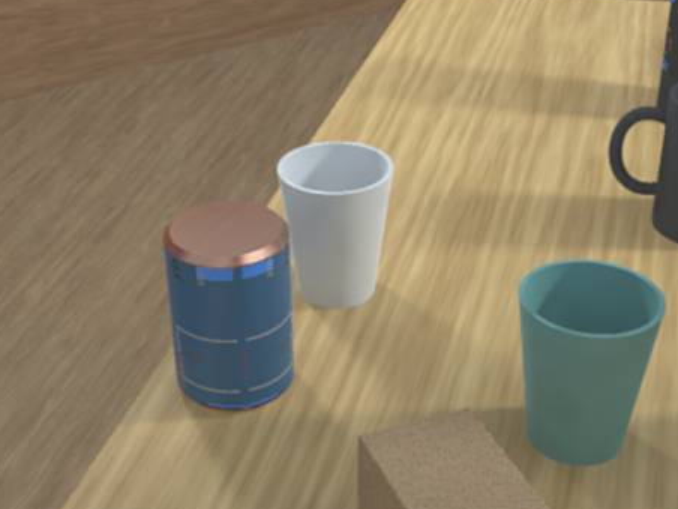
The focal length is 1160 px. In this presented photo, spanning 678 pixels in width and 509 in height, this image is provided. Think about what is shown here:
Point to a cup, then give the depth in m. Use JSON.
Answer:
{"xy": [581, 367], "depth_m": 0.618}

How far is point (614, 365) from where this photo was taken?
2.022 ft

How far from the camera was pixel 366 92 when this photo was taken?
1109mm

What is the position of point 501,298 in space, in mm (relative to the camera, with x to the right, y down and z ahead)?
(110, 30, 807)

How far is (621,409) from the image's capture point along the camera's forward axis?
64.2 cm

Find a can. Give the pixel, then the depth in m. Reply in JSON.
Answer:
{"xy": [230, 304], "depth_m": 0.656}

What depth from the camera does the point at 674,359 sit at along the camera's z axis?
747 mm

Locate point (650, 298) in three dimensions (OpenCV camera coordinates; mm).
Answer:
(167, 23, 645)

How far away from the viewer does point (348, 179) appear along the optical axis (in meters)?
0.809

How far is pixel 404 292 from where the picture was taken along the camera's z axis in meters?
0.814

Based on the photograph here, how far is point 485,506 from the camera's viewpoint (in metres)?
0.523

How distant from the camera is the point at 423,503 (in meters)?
0.525
